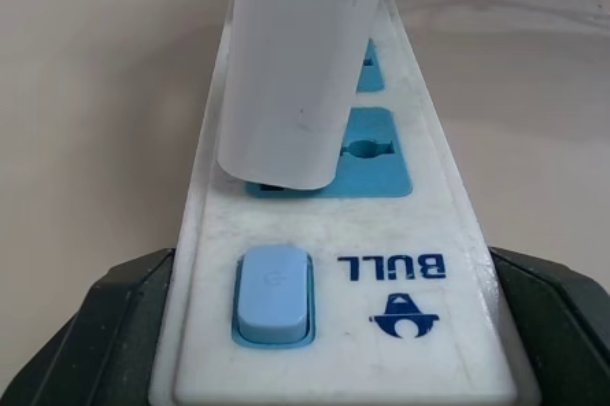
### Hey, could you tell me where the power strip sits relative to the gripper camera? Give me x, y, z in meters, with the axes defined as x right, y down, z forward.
[0.019, 0.021, 0.078]

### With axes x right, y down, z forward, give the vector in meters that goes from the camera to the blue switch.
[0.000, 0.009, 0.087]

